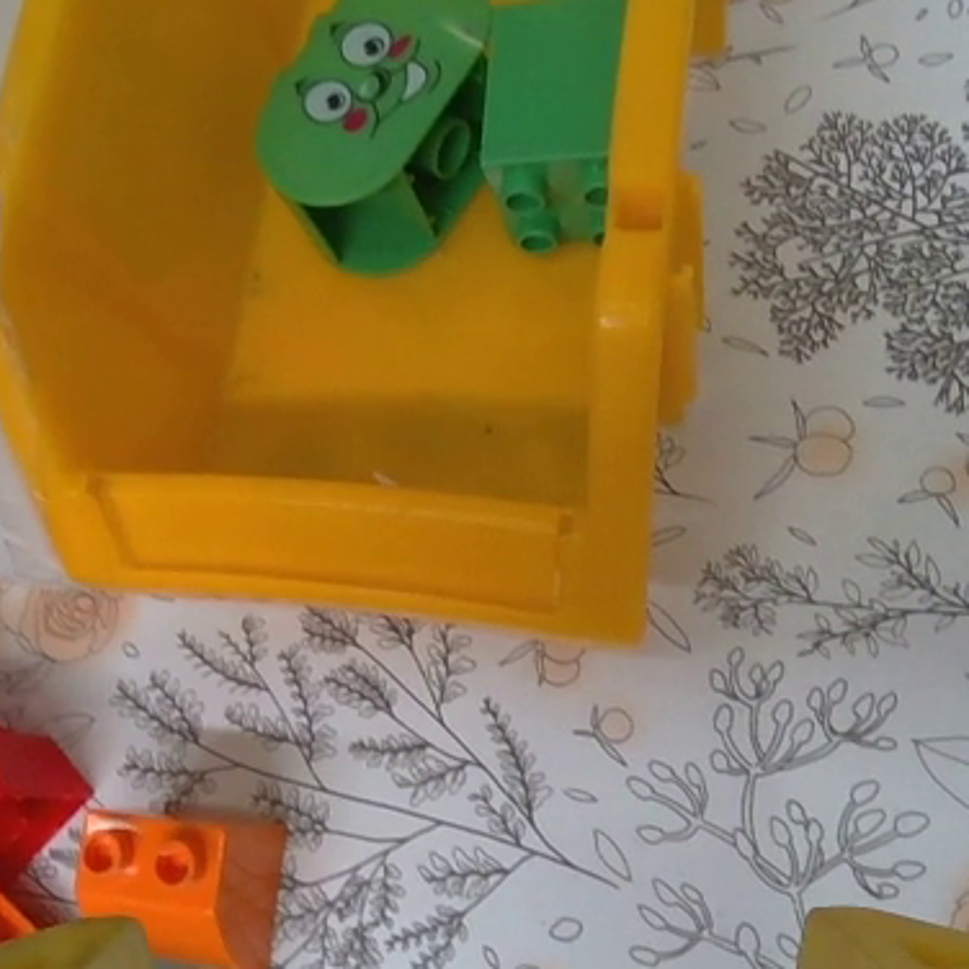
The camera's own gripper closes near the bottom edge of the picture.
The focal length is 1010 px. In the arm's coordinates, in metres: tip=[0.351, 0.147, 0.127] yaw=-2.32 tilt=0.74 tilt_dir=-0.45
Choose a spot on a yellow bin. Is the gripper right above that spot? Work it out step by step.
Yellow bin: at (382, 516)
Where the gripper would land: (624, 898)
Gap right in the picture ≈ -0.034 m
Gap up in the picture ≈ 0.068 m
Picture right, in the arm's axes = (cos(yaw), sin(yaw)) = (cos(-2.32), sin(-2.32)) = (-0.681, -0.732)
Picture up, in the arm's axes = (-sin(yaw), cos(yaw)) = (0.732, -0.681)
Move = gap right * picture right + gap up * picture up = -0.034 * (-0.681, -0.732) + 0.068 * (0.732, -0.681) = (0.073, -0.021) m
New position = tip + move = (0.351, 0.147) + (0.073, -0.021) = (0.424, 0.126) m
Length of the move = sqrt(0.073^2 + (-0.021)^2) = 0.076 m
Lined up (within 0.02 m)? 0.076 >= 0.02, so no
